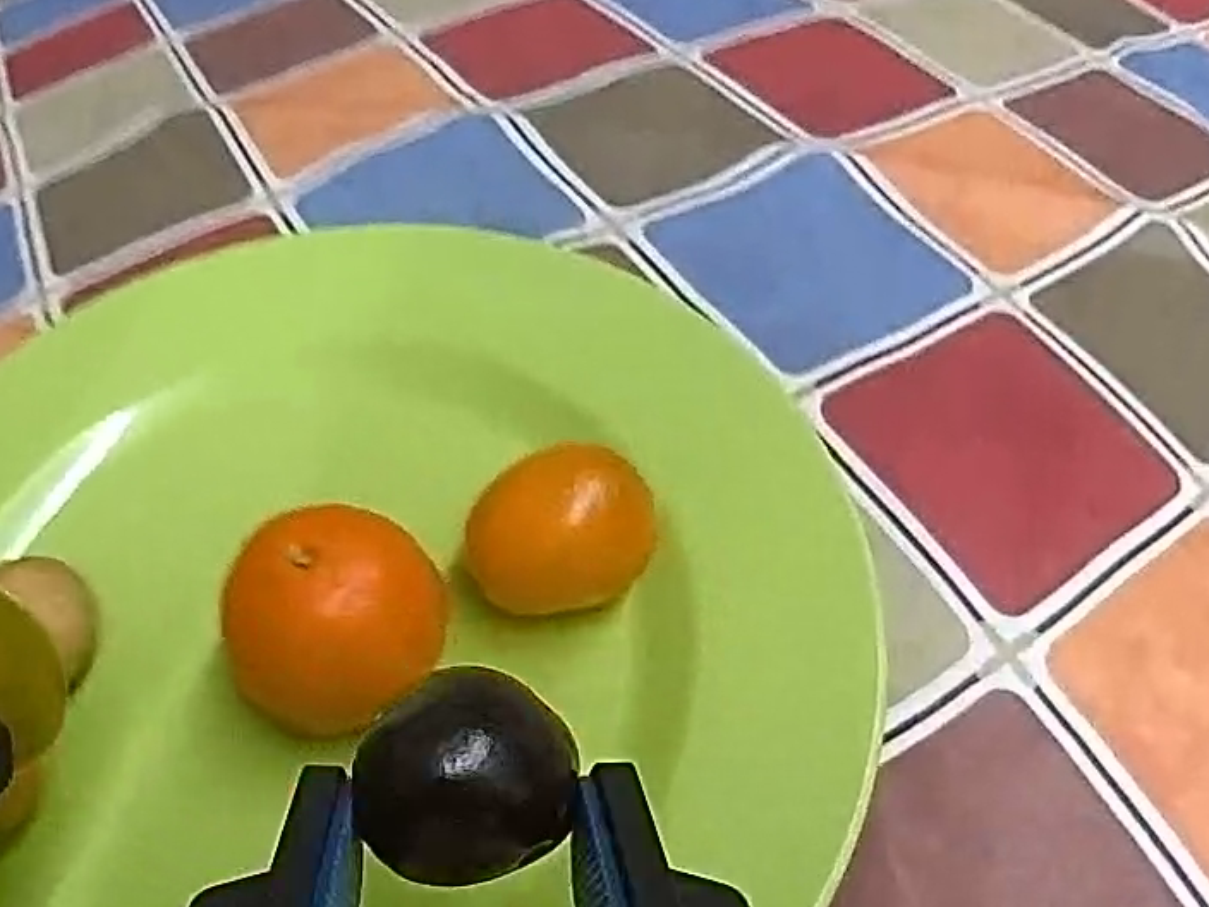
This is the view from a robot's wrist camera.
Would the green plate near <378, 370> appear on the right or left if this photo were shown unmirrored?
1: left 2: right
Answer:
1
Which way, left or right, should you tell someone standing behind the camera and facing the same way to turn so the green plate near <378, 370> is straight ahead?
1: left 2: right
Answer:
1
